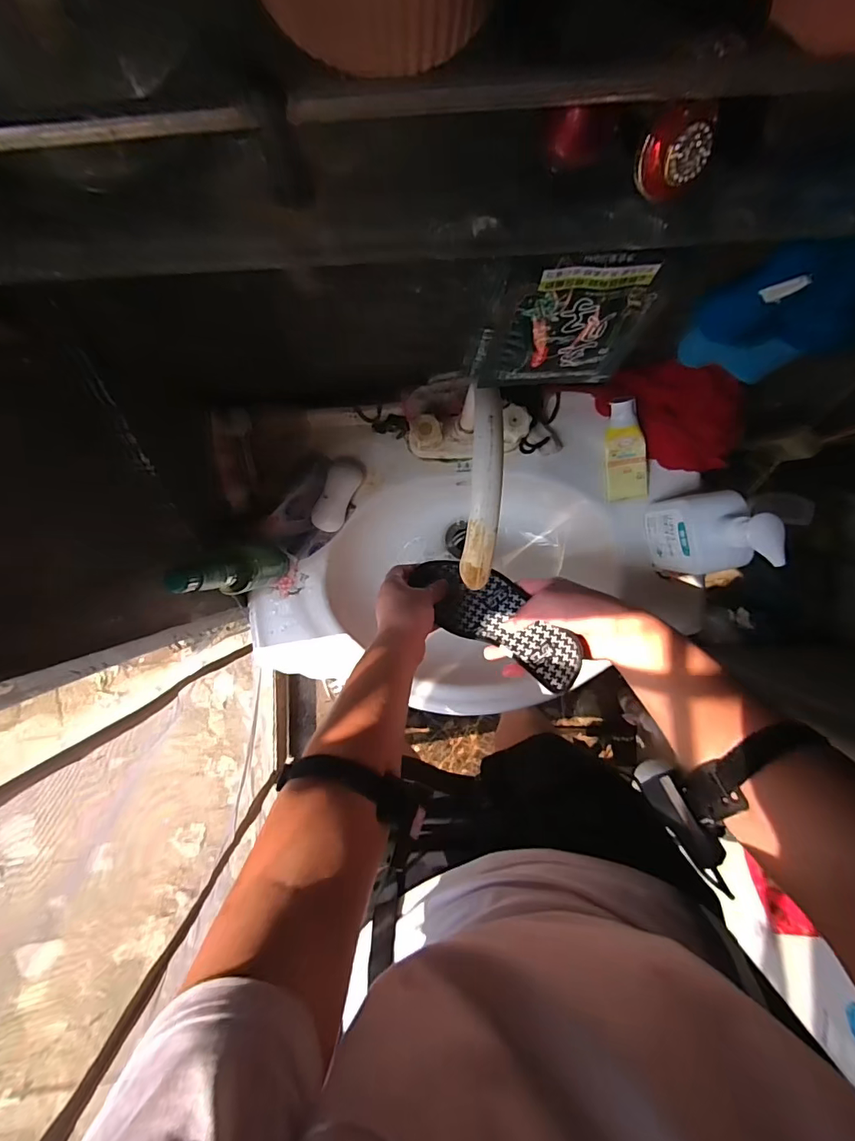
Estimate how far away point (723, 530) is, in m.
0.47
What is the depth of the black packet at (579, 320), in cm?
25.4
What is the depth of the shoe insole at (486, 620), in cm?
54.1
